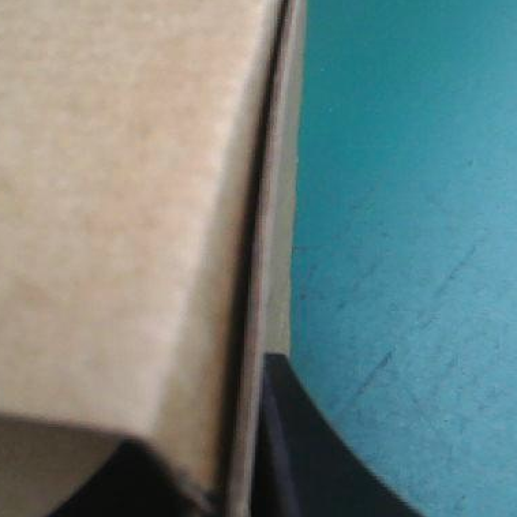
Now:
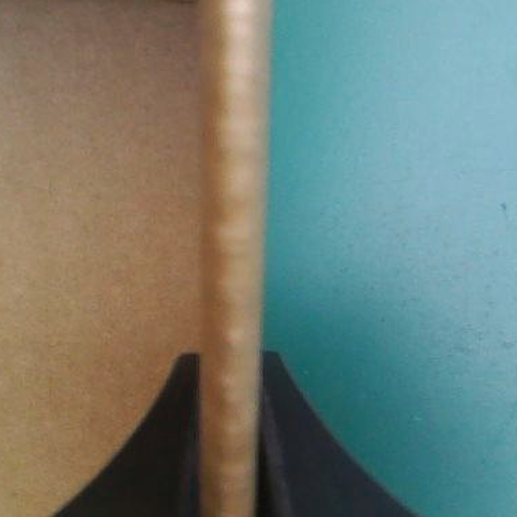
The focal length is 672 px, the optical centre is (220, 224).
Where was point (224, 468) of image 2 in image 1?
moved
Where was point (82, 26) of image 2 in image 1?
out of view
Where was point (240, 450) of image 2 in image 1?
moved
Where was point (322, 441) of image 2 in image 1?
on the gripper
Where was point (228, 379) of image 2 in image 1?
moved
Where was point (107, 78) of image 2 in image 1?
out of view
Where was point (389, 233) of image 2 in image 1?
out of view
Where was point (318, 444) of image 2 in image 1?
on the gripper
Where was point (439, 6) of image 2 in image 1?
out of view
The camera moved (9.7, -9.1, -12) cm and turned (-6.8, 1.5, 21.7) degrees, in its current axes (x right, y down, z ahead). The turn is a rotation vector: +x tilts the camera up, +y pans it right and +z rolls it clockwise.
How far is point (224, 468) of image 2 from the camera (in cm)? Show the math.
In image 1: it moved, so can't triangulate
Depth by eye ~ 7.8 cm
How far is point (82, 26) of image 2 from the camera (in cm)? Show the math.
In image 1: out of view, so can't triangulate
Depth by eye ~ 16.5 cm
